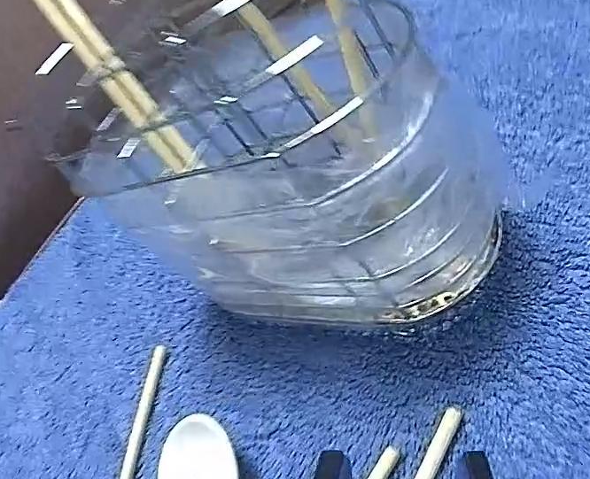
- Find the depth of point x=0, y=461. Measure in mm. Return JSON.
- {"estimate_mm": 296}
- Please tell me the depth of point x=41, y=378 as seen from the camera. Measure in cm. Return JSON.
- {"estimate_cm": 32.1}
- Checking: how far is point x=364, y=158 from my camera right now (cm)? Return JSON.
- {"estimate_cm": 14.2}
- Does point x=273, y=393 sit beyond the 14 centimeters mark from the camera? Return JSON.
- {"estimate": true}
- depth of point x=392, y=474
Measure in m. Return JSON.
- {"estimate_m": 0.165}
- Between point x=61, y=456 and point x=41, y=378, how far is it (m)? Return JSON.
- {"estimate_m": 0.074}
